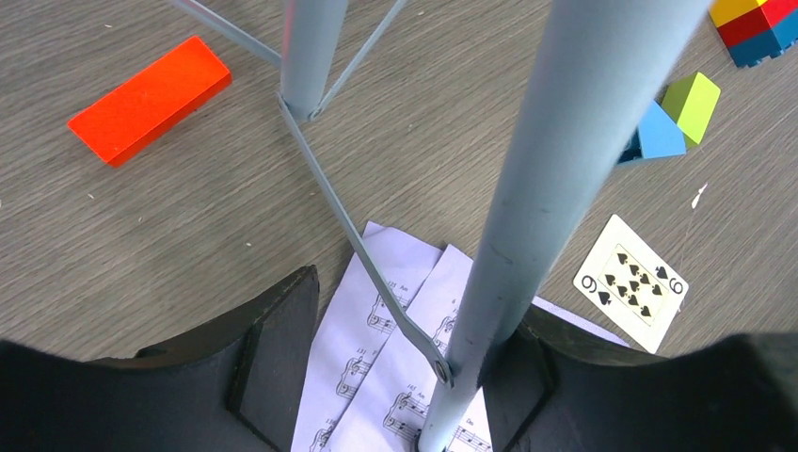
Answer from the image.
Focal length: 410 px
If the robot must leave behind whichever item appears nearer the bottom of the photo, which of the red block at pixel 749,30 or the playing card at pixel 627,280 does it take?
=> The red block
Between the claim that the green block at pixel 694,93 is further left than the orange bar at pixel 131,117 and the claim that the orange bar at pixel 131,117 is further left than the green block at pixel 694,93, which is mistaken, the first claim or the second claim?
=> The first claim
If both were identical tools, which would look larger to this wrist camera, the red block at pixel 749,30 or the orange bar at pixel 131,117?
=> The orange bar
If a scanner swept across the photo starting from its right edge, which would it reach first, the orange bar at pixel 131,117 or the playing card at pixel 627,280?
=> The playing card
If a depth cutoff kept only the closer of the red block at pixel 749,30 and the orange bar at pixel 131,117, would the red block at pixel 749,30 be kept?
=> No
